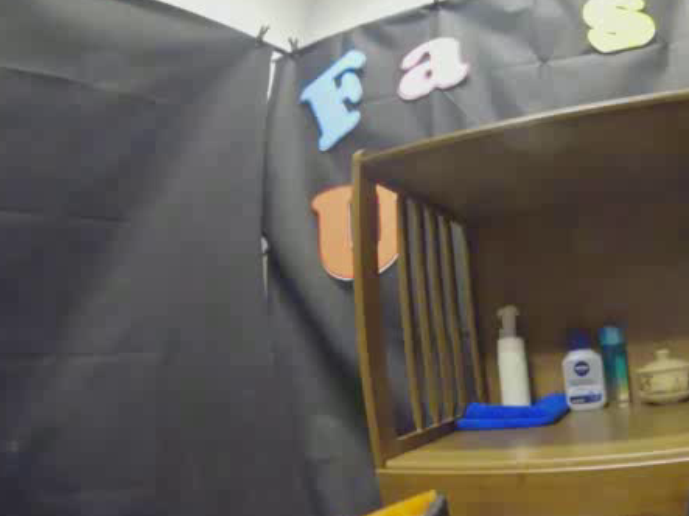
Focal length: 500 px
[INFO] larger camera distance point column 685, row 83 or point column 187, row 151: point column 187, row 151
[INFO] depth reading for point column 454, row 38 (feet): 4.7
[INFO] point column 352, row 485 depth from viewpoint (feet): 4.1
